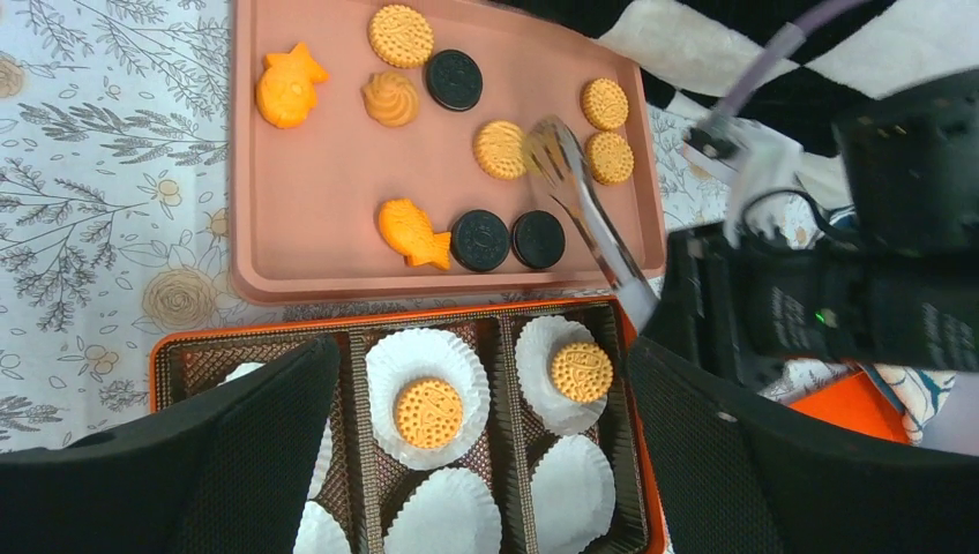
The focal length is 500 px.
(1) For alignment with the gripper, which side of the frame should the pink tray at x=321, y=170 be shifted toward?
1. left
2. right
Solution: 2
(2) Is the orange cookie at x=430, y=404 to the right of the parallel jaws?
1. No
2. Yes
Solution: 1
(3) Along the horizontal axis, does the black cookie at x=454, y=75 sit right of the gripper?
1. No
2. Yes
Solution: 1
